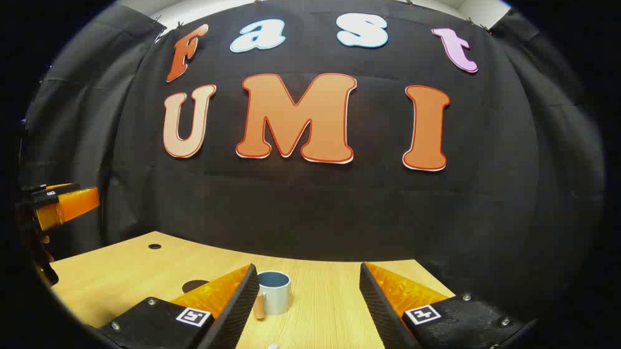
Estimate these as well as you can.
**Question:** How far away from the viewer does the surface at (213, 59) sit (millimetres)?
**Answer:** 559 mm

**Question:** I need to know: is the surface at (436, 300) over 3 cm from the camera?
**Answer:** yes

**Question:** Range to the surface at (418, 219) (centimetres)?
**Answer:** 56.7 cm

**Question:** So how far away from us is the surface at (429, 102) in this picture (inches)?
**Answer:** 19.7 in

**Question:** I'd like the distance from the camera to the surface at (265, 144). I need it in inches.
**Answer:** 22.7 in

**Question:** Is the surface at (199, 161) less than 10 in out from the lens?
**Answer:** no

